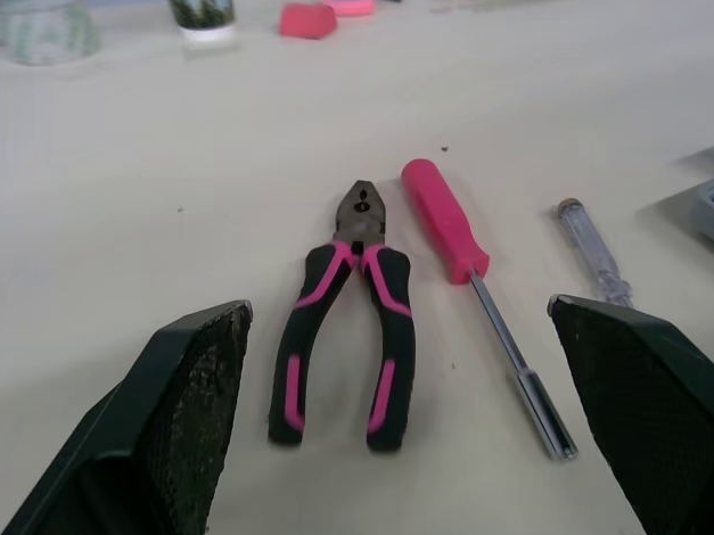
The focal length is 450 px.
Operator: Is it pixel 467,307 or pixel 601,318 that's farther from the camera?
Robot: pixel 467,307
Operator: So how far away from us is pixel 675,359 in this picture? I need it in inches.
Robot: 2.6 in
Operator: Which is farther out, pixel 146,372 or pixel 16,44?
Robot: pixel 16,44
Operator: Compute the depth of pixel 410,392 in camera coordinates. I need it in inches.
Robot: 6.2 in
